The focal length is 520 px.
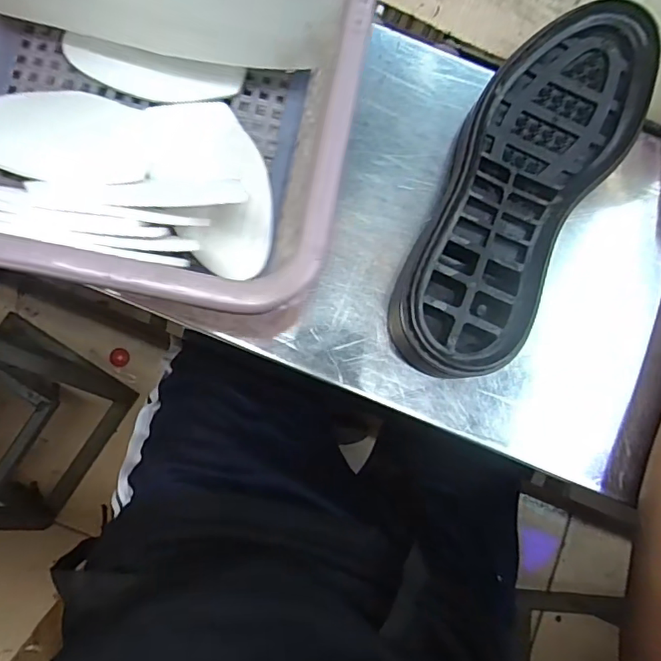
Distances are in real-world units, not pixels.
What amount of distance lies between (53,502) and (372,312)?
0.929 m

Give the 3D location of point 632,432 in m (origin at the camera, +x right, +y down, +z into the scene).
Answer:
(0.180, 0.061, 0.322)

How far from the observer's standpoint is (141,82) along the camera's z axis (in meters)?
0.312

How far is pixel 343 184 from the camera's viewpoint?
0.323 metres

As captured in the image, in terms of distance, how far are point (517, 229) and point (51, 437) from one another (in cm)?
97.9

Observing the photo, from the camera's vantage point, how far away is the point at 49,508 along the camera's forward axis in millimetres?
980

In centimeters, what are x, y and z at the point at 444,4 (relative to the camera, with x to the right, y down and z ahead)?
(8.1, -23.3, 37.6)

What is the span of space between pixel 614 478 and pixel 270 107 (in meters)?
0.304

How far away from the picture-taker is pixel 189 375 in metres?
0.454

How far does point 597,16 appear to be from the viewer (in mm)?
330

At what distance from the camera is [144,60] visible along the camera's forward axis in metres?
0.315

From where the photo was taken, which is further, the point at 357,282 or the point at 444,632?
the point at 444,632

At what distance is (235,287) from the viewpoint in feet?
0.755

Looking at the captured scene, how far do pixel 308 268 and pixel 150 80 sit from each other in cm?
17.8

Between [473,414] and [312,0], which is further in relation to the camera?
[473,414]

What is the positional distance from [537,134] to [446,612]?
316 mm

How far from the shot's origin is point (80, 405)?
3.325ft

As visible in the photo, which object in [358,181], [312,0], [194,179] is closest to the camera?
[312,0]

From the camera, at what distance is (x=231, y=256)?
0.298 metres

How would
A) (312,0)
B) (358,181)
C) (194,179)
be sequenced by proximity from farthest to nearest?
(358,181) > (194,179) > (312,0)

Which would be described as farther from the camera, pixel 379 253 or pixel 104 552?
pixel 104 552

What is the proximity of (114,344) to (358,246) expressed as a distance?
34.28 inches

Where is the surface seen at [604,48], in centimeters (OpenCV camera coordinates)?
(17.2, -17.8, 33.6)
